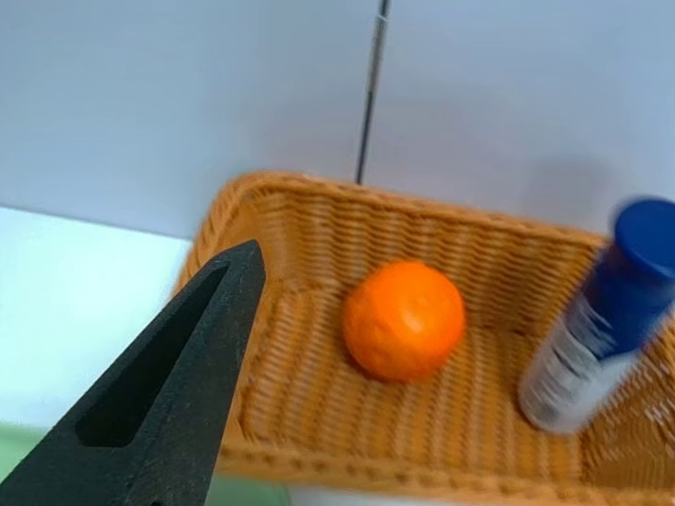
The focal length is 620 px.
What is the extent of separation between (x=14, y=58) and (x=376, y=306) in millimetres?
248

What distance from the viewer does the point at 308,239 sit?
43.0 centimetres

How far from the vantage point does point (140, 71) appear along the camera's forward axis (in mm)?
380

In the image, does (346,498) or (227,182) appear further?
(227,182)

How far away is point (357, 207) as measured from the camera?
41.1cm

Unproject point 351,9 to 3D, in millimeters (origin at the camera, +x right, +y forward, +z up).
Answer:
(9, 326, 125)

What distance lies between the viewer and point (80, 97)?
1.317 ft

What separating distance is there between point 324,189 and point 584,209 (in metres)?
0.173

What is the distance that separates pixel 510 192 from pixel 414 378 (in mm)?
137

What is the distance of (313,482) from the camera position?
0.927 ft

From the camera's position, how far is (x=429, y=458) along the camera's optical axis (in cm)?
37.0

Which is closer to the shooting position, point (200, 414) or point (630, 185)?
point (200, 414)

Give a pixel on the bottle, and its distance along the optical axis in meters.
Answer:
(610, 329), 0.288 meters

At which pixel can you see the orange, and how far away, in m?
[404,321], 0.355 m

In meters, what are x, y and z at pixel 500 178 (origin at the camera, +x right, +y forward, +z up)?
(0.105, 0.390, 0.048)

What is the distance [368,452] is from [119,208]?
251 millimetres

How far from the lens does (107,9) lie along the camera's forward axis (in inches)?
13.93

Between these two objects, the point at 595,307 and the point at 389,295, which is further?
the point at 389,295

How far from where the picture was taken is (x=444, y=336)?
360 millimetres
